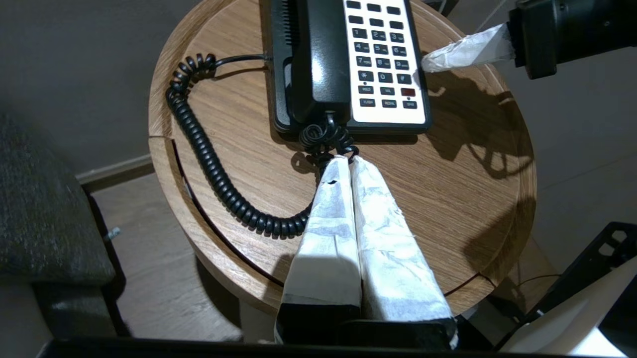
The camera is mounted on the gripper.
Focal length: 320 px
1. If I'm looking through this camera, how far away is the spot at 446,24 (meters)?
Somewhere near 0.404 m.
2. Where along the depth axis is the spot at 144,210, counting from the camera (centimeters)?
Somewhere near 80.3 cm.
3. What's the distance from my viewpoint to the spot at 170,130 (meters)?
About 0.272 m.
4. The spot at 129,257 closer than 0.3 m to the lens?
no
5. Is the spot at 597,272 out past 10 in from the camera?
yes
